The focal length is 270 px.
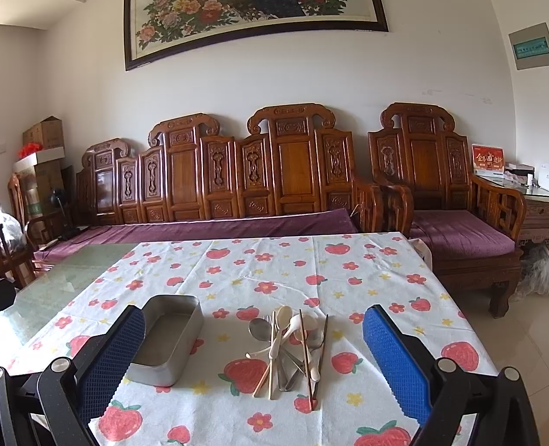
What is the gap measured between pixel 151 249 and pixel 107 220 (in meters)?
1.138

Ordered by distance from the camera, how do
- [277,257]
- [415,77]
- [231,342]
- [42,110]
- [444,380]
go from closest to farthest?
[444,380] → [231,342] → [277,257] → [415,77] → [42,110]

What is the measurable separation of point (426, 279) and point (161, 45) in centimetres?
197.0

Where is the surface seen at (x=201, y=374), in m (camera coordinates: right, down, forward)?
(-0.119, 0.254, 0.386)

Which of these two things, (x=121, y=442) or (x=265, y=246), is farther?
(x=265, y=246)

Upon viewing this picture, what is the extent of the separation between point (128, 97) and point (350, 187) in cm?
164.7

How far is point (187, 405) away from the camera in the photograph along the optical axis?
32.3 cm

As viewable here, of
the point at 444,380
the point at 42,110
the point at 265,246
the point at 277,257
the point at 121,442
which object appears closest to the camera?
the point at 444,380

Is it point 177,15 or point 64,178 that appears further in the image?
point 64,178

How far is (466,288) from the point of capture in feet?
3.042

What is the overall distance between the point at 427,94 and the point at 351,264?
1366mm

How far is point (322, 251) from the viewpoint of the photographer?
2.646 feet

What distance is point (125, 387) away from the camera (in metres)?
0.343

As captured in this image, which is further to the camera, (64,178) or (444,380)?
(64,178)

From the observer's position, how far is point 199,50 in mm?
1446

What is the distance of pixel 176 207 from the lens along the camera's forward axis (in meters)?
1.655

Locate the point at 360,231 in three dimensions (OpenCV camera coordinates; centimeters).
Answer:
(41.7, 3.6, 125.2)

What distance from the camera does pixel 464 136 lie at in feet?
4.399

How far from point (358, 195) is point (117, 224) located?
1.642 metres

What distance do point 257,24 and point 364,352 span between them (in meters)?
1.760

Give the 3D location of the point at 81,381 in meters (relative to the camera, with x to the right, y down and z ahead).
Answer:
(-0.059, 0.049, 0.056)

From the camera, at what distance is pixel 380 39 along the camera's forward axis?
1.297 meters

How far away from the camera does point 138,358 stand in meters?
0.412
